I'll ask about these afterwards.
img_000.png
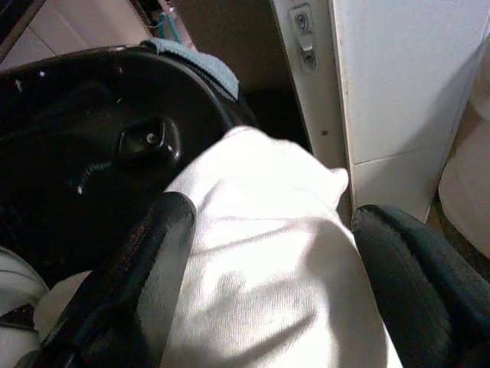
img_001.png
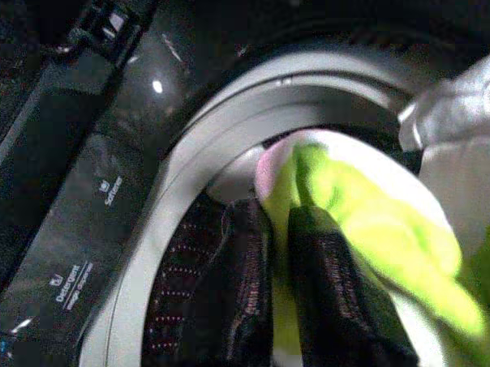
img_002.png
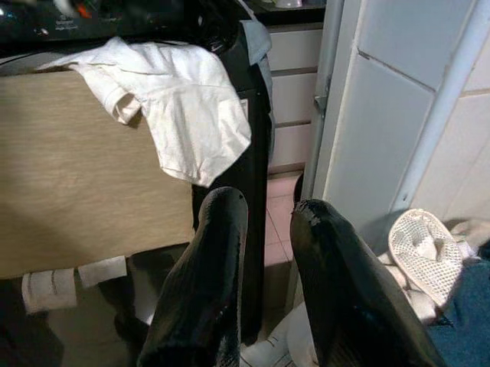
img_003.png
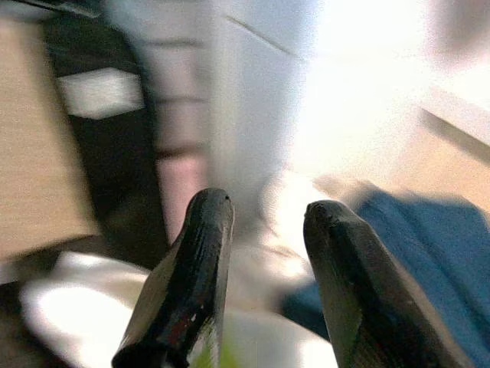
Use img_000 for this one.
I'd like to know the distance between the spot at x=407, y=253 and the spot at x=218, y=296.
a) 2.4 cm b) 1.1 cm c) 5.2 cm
c

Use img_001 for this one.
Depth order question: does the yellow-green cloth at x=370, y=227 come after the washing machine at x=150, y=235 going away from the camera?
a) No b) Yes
a

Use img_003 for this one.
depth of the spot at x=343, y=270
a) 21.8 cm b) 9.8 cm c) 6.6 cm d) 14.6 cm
c

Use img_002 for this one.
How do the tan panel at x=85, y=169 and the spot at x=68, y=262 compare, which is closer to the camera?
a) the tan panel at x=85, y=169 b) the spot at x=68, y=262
a

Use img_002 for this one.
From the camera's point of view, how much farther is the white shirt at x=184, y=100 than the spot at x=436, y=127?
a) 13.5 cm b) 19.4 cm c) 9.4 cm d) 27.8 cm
a

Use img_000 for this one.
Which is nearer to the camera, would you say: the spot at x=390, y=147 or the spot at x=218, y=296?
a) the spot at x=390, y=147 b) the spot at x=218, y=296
b

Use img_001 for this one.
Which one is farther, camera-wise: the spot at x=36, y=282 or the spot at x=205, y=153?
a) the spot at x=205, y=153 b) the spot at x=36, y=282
a

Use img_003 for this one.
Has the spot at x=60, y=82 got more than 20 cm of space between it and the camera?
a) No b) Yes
b

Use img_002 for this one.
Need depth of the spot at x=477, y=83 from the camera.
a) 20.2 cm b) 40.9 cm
a

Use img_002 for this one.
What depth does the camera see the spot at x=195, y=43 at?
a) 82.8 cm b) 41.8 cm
b

